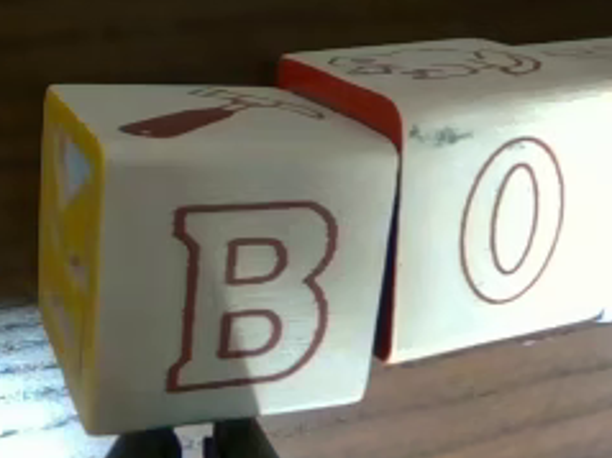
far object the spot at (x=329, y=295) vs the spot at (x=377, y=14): the spot at (x=377, y=14)
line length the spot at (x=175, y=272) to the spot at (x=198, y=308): 0.004 m
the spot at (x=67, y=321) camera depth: 0.085 m
